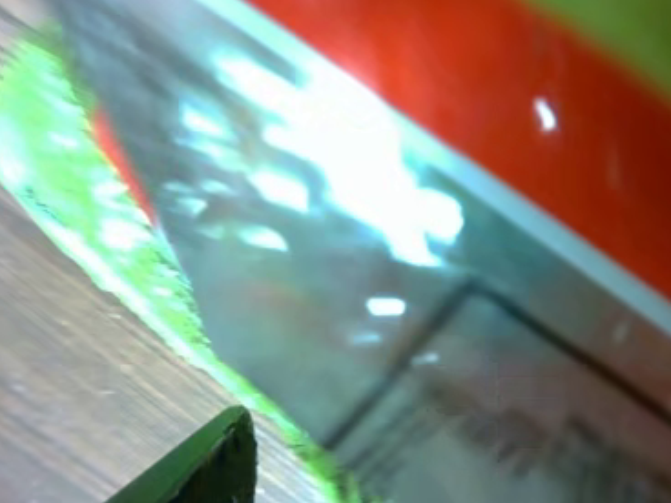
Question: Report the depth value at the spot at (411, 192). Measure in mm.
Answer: 105 millimeters

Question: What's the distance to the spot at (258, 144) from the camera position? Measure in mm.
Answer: 120 millimeters

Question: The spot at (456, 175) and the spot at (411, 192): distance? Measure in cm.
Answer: 1.0 centimeters

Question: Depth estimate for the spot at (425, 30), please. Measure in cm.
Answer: 9.0 centimeters

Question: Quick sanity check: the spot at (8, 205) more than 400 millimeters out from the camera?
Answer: No

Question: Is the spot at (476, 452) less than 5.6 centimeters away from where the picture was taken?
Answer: No

